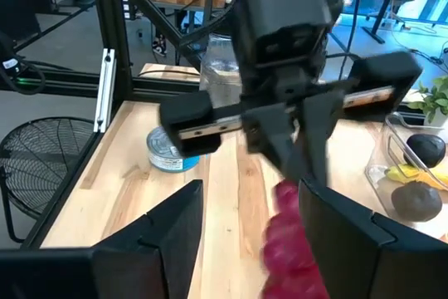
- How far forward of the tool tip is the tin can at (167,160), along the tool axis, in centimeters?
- ~27.3 centimeters
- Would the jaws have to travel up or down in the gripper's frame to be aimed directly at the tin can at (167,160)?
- Down
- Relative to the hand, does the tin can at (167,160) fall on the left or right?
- Left
